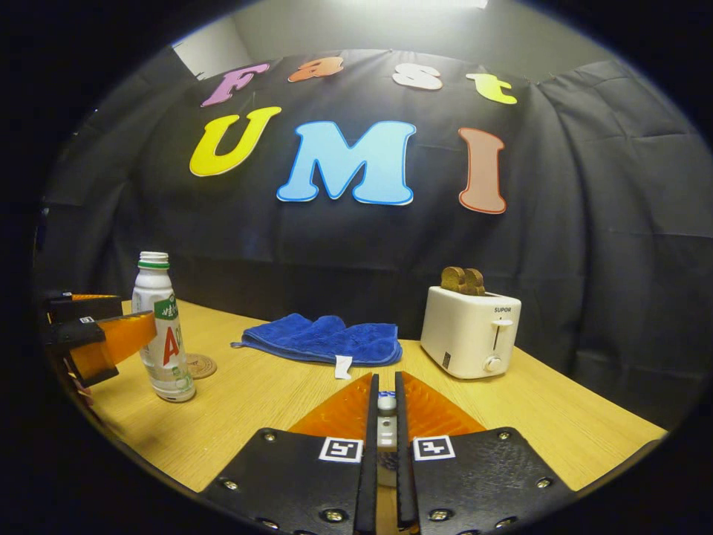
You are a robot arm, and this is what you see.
> Give me the depth of the white toaster at column 471, row 331.
A) 47.5 centimetres B) 32.8 centimetres
B
> From where this photo was taken, how far away is the folded blue cloth at column 327, row 340?
A) 175.7 centimetres B) 359.3 centimetres C) 42.0 centimetres D) 85.9 centimetres
C
> What's the camera depth reading for the coaster at column 200, row 365?
A) 28.9 centimetres B) 61.7 centimetres
A
> So how far away from us is the surface at column 298, row 128 in this picture?
A) 118.6 centimetres B) 59.5 centimetres C) 236.3 centimetres D) 470.7 centimetres
B
